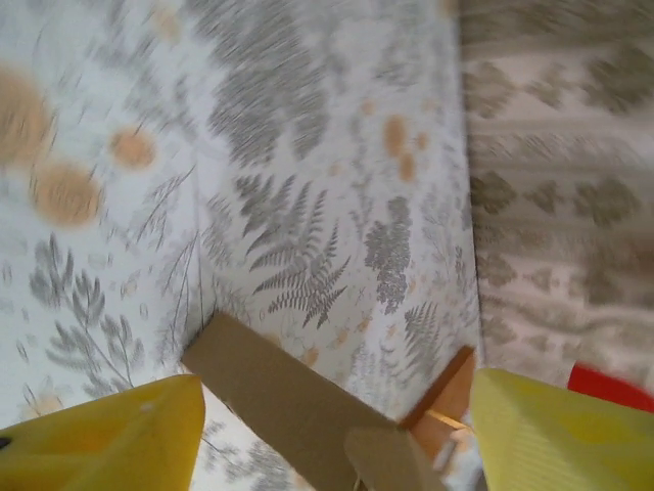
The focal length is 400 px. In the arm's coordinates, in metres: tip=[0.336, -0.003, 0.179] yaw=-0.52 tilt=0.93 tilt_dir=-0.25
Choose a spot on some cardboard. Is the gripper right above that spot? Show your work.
Cardboard: at (332, 437)
Where the gripper would land: (73, 272)
Error right in the image ≈ 0.055 m
Error up in the image ≈ -0.072 m
Image right, in the arm's axes = (cos(yaw), sin(yaw)) = (cos(-0.52), sin(-0.52)) = (0.868, -0.497)
Image up, in the arm's axes = (-sin(yaw), cos(yaw)) = (0.497, 0.868)
Move = error right × image right + error up × image up = 0.055 × (0.868, -0.497) + (-0.072) × (0.497, 0.868) = (0.012, -0.090) m
Goal = tip + move = (0.336, -0.003) + (0.012, -0.090) = (0.348, -0.093) m
Distance to move = √(0.012² + (-0.090)²) = 0.091 m
Lined up (within 0.02 m)? 0.091 ≥ 0.02, so no
